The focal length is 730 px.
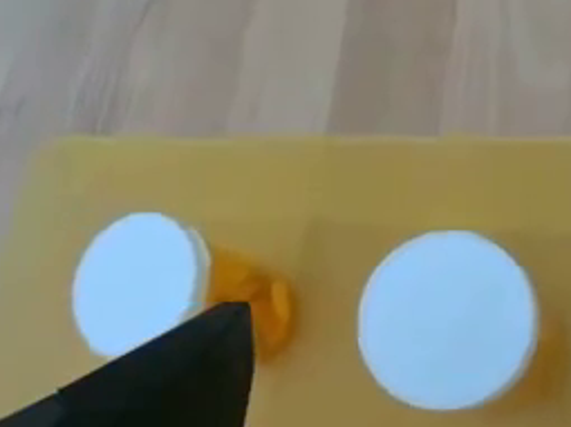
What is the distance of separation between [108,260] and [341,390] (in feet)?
0.290

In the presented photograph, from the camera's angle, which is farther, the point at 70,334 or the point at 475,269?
the point at 70,334

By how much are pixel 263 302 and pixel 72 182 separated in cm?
12.6

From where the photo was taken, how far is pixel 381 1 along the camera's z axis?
0.956 ft

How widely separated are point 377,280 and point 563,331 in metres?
0.076

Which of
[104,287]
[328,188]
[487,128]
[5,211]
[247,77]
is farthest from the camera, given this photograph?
[5,211]

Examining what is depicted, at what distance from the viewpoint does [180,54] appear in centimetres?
33.7

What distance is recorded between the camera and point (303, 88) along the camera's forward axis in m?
0.298

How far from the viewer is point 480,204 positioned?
0.246 m

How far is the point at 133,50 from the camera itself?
35.1 centimetres

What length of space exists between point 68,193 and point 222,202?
0.083 meters

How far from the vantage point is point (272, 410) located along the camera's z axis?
0.263 metres

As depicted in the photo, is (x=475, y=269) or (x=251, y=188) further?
(x=251, y=188)

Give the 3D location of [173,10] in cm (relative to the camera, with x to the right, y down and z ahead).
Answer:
(-5.0, -9.4, 34.7)

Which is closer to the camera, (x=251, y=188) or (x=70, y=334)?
(x=251, y=188)

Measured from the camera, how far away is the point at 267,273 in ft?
0.897

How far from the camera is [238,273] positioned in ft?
0.816

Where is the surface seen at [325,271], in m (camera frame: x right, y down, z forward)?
(0.016, 0.021, 0.268)

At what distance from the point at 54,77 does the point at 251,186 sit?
0.135m

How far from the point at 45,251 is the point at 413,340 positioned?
21.4 cm

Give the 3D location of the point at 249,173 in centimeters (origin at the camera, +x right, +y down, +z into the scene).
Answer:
(-1.3, -1.6, 29.8)

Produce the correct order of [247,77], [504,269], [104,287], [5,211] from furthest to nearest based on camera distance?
[5,211]
[247,77]
[104,287]
[504,269]

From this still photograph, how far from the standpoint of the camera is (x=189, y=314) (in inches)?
8.34
